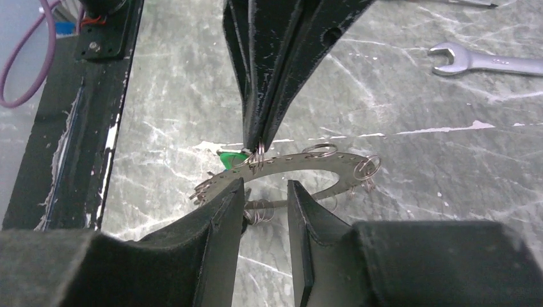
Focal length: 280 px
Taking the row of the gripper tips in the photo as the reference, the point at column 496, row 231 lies below it.
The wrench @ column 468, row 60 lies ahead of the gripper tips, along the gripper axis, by 199 millimetres.
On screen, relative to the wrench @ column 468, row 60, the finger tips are lower.
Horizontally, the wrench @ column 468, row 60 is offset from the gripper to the right.
